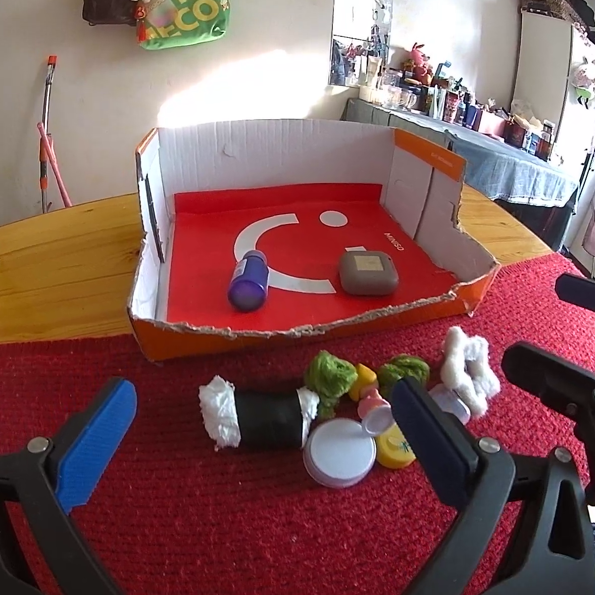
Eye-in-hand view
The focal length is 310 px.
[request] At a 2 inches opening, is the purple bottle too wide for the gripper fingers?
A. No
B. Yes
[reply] A. No
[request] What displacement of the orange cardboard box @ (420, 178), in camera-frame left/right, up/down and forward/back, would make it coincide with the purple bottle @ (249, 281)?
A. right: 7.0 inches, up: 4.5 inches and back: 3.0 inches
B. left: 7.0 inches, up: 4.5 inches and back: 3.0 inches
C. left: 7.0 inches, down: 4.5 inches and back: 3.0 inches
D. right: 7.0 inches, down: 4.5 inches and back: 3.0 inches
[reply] C. left: 7.0 inches, down: 4.5 inches and back: 3.0 inches
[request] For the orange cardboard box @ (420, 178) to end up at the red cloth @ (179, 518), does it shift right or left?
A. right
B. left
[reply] B. left
